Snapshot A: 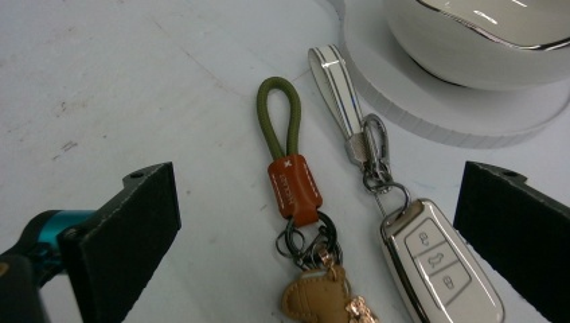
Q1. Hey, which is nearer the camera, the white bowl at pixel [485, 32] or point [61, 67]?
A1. the white bowl at pixel [485, 32]

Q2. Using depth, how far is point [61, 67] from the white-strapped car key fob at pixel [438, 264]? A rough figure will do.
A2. 27 centimetres

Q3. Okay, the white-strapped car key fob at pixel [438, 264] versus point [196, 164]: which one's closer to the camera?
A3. the white-strapped car key fob at pixel [438, 264]

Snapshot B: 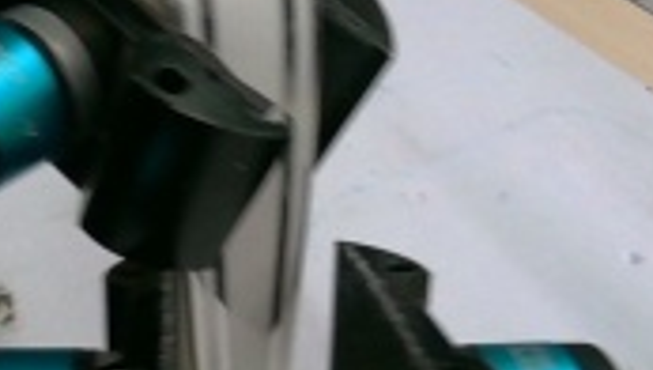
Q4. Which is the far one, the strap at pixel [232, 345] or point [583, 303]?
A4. point [583, 303]

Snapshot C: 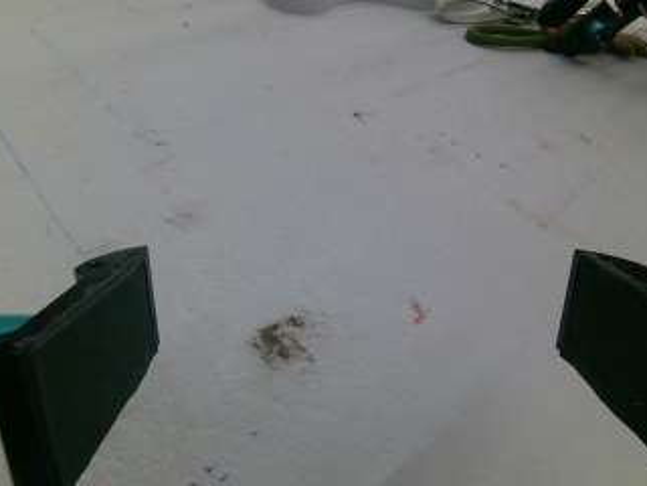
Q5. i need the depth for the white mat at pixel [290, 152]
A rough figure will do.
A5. 23 centimetres

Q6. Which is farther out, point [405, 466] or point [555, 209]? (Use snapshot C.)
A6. point [555, 209]

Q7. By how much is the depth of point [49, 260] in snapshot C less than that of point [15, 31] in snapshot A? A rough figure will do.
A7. 5 centimetres

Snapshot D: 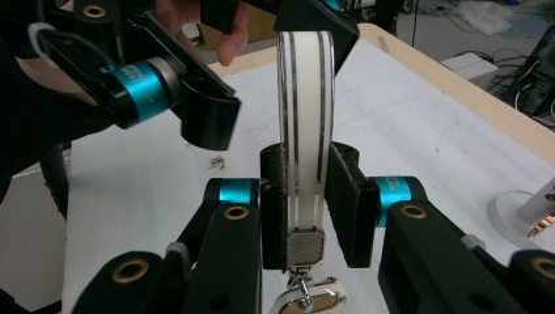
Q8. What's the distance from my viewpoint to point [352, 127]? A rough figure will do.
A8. 37 centimetres

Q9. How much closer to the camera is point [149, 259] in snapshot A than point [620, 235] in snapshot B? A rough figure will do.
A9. 30 centimetres

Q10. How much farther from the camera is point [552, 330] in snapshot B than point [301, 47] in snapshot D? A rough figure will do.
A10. 25 centimetres

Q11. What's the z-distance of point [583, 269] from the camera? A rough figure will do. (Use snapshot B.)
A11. 36 centimetres

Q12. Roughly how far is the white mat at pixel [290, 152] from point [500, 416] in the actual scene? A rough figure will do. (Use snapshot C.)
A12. 16 centimetres

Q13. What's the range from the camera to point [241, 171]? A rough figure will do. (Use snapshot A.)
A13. 18 centimetres

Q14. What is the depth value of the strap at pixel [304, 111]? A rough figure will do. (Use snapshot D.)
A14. 9 centimetres

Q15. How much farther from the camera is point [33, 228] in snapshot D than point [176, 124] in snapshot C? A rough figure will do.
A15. 87 centimetres

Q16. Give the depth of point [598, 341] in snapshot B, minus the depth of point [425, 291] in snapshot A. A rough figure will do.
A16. 19 centimetres

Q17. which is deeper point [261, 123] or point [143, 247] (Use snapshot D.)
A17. point [261, 123]

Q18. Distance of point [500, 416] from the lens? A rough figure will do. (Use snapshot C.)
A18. 15 centimetres

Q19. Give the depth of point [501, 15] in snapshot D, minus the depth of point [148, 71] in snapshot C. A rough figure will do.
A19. 182 centimetres

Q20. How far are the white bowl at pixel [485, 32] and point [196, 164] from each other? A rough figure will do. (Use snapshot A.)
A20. 16 centimetres

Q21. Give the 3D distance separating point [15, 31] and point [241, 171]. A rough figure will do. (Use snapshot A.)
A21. 21 centimetres

